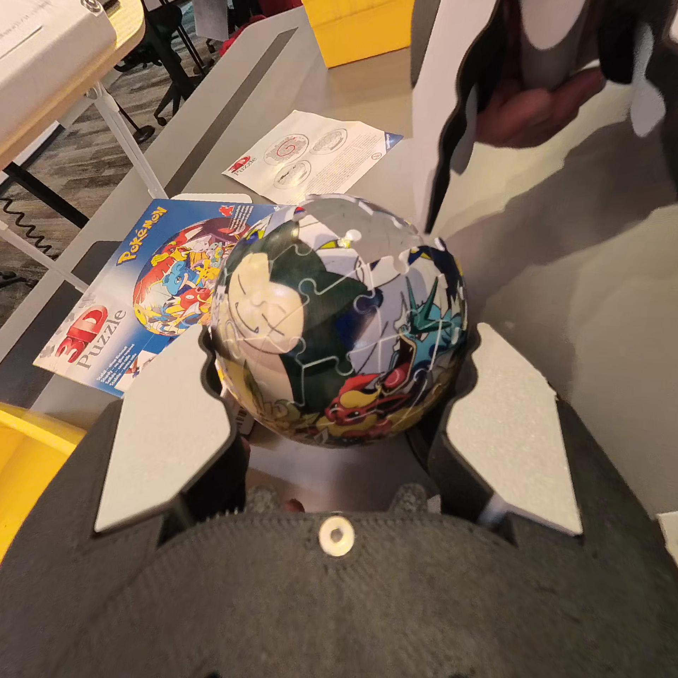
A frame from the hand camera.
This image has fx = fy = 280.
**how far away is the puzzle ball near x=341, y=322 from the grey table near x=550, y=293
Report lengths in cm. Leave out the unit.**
17.9

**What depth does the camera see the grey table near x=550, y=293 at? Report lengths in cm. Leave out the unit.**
19.6

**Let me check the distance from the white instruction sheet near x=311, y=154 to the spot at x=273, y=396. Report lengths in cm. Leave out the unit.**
35.7

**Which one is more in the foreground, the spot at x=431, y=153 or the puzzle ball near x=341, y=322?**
puzzle ball near x=341, y=322

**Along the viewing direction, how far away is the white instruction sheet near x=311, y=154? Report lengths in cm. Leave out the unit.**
35.8

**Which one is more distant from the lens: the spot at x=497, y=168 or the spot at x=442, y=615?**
spot at x=497, y=168

